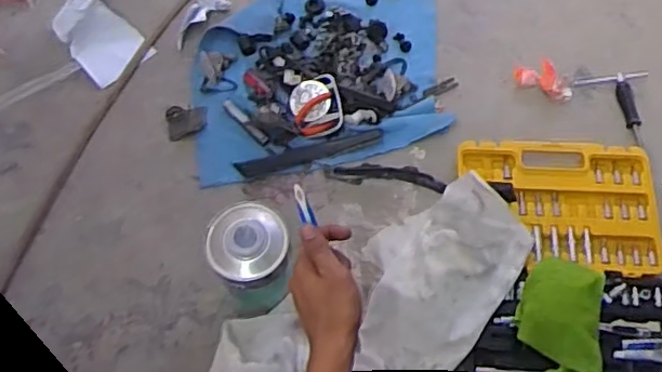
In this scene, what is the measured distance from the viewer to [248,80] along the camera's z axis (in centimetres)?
108.5

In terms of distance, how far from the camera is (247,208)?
2.795 ft

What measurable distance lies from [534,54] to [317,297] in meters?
0.647

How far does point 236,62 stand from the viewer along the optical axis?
1.106m

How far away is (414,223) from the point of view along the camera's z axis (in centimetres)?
97.7

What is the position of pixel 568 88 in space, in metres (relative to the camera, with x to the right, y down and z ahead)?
(0.370, -0.152, 1.055)

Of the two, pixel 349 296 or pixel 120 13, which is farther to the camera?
pixel 120 13

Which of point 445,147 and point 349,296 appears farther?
point 445,147

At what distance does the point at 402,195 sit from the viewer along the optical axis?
1.003m

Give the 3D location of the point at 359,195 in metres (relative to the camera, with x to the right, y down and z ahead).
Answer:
(0.043, 0.014, 1.013)

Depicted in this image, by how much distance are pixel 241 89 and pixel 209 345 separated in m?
0.409

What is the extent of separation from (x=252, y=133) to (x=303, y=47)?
0.173 meters

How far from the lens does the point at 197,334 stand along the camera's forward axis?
3.032 feet

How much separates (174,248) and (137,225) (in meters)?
0.073

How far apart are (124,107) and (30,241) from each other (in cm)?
25.1

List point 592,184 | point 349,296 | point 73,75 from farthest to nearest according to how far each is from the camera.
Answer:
1. point 73,75
2. point 592,184
3. point 349,296

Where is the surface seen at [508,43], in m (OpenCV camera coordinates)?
(0.292, -0.234, 1.113)

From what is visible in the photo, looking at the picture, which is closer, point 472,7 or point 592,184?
point 592,184

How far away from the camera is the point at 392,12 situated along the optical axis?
114.6 cm

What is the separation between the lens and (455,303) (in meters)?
0.875

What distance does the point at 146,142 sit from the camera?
3.457 ft

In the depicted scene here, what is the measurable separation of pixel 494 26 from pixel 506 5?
0.048m

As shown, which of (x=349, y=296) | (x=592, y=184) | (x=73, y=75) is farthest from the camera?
(x=73, y=75)
